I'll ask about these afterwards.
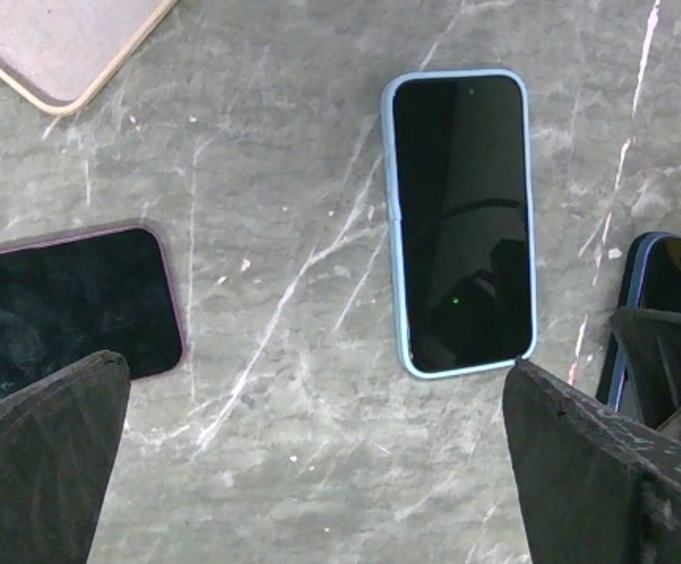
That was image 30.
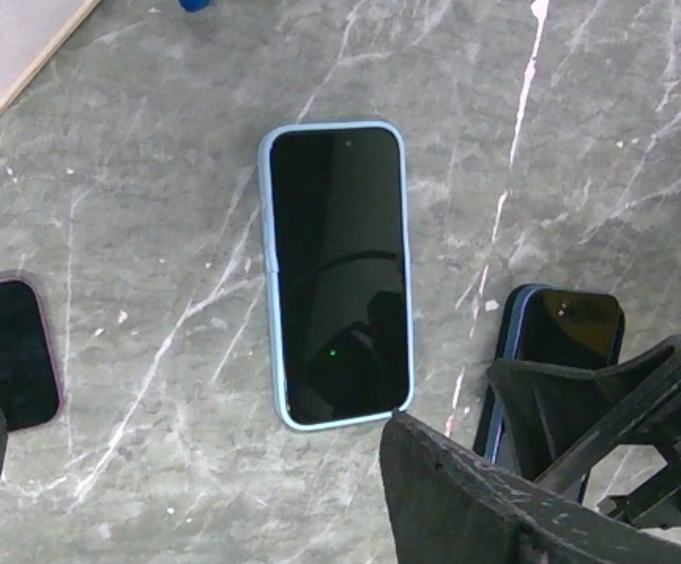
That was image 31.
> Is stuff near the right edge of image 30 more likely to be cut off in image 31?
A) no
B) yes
A
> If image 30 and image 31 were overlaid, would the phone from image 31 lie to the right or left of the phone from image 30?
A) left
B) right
A
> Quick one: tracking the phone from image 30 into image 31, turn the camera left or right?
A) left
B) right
A
